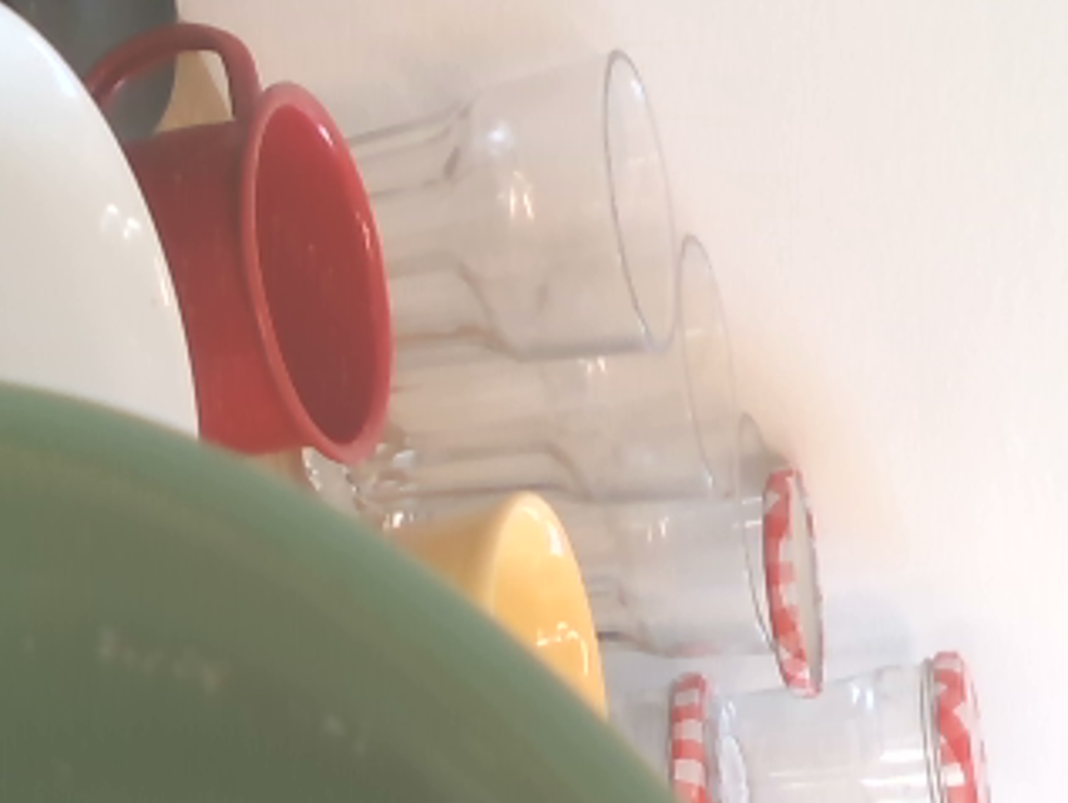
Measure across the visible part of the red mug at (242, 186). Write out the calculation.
True size ≈ 10.8 cm
Edges: (191, 26), (328, 455)
Apparent size = √((328 − 191)² + (455 − 26)²) = 450 px
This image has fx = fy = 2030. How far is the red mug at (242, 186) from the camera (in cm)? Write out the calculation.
Distance = focal length × true size / apparent size = 2030 × 10.8 / 450 = 48.7 cm
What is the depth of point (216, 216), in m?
0.433
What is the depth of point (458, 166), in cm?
57.0
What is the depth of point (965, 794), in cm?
69.4
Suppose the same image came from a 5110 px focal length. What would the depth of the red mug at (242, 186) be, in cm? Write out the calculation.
Distance = focal length × true size / apparent size = 5110 × 10.8 / 450 = 122.6 cm
